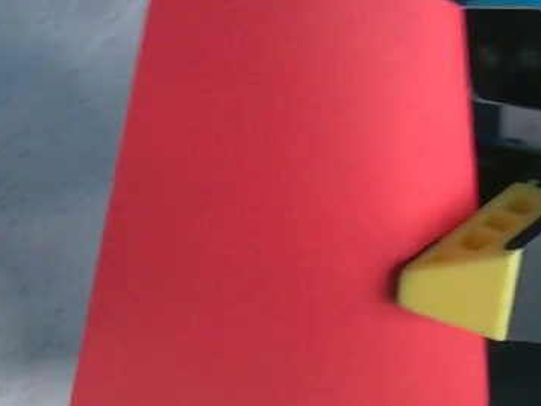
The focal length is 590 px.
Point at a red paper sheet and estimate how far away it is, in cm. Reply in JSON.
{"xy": [296, 152], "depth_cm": 18.4}
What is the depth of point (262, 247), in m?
0.20
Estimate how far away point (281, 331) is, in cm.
20.9
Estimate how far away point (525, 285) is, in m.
0.20
